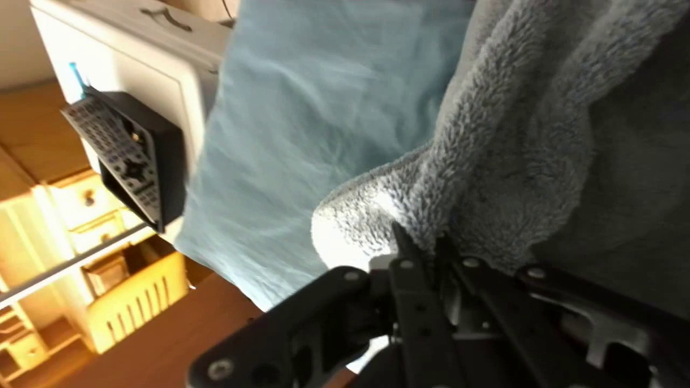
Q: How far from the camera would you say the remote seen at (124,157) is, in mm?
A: Looks like 559 millimetres.
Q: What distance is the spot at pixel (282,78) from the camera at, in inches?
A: About 14.2 inches.
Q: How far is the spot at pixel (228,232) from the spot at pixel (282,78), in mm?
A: It comes to 193 millimetres.
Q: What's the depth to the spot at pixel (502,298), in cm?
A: The spot at pixel (502,298) sits about 10.1 centimetres away.
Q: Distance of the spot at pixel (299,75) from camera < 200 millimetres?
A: No.
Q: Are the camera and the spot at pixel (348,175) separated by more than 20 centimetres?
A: Yes.
